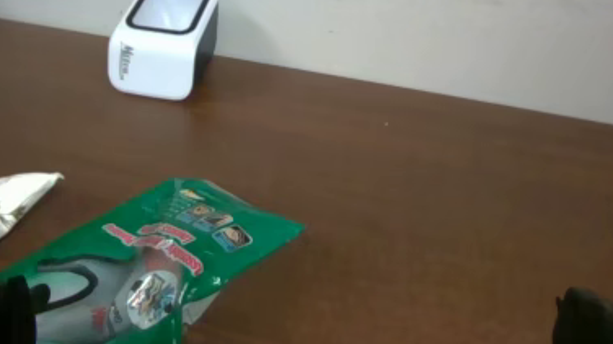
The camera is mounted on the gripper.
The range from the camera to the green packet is 0.294 m.
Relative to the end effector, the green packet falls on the left.
